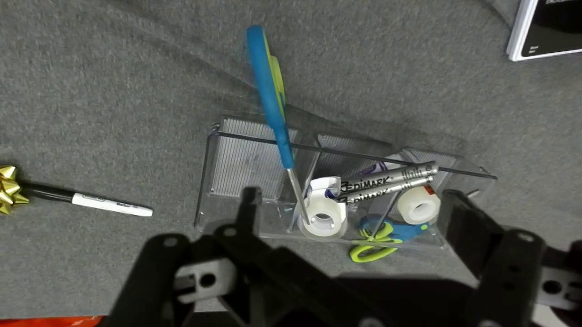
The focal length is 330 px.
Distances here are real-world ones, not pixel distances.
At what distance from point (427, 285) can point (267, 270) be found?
0.045 meters

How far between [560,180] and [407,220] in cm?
23.7

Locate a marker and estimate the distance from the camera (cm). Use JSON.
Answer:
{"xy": [114, 205], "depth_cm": 39.7}

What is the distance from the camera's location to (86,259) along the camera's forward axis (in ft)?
1.478

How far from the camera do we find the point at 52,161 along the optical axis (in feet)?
1.170

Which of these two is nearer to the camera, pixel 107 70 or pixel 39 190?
pixel 107 70

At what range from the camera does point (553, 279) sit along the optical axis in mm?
111

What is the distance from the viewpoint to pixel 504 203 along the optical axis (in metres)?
0.497

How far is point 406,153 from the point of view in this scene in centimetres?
40.9

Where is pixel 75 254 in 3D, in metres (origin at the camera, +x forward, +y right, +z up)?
(0.441, -0.285, -0.117)

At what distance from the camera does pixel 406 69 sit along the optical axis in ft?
1.143

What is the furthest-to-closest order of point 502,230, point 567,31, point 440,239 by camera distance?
1. point 440,239
2. point 567,31
3. point 502,230

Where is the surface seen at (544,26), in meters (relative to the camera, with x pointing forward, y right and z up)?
(0.330, 0.250, 0.138)

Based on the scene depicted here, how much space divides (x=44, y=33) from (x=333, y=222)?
33.1cm

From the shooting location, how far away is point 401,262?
0.550 meters

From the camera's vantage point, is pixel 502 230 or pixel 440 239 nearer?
pixel 502 230

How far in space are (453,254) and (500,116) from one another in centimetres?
25.9

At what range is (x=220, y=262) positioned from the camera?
110 millimetres

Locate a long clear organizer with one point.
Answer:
(248,159)
